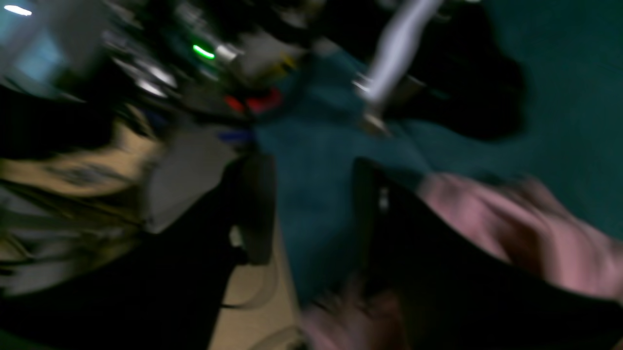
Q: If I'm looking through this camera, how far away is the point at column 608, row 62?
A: approximately 20.9 cm
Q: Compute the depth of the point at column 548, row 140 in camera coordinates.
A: approximately 20.9 cm
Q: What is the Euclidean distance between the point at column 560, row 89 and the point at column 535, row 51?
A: approximately 4.5 cm
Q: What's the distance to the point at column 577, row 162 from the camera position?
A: approximately 19.6 cm
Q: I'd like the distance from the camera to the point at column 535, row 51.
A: approximately 23.7 cm
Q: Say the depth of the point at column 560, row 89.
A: approximately 21.8 cm
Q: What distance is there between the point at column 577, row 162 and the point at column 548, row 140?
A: approximately 2.4 cm
